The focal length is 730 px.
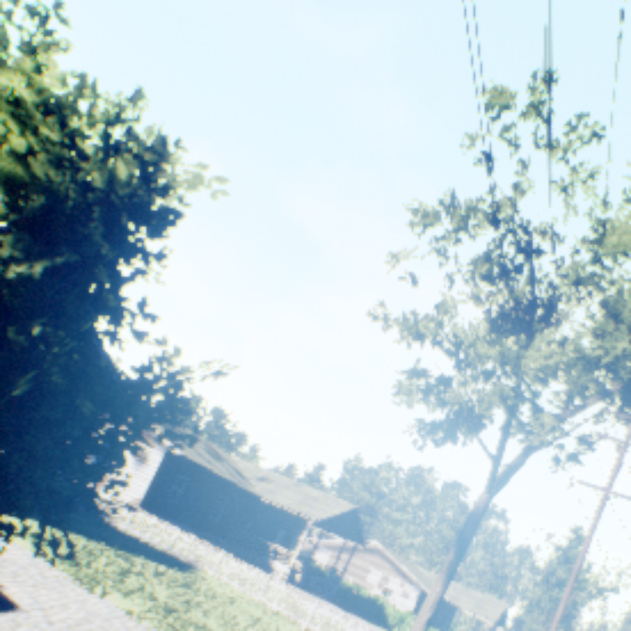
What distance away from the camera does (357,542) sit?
5437 centimetres

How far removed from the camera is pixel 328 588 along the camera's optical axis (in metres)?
50.9

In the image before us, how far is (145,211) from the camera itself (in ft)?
23.0

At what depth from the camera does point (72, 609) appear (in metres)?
15.5

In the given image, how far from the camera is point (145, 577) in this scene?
76.7ft

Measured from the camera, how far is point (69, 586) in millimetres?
17382

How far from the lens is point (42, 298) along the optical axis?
257 inches

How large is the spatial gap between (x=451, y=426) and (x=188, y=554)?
14300 mm

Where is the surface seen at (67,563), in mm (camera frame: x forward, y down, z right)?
(20037, 6726, -6488)

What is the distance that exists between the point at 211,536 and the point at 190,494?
14.4 ft

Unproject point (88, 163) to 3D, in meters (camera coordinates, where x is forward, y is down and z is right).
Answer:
(7.03, -1.16, -1.81)

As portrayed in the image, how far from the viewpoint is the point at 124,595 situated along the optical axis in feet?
62.0

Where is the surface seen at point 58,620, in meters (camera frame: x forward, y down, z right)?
(14.22, 5.91, -4.86)

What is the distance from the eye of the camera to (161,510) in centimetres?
4085

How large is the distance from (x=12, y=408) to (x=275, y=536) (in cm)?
4931
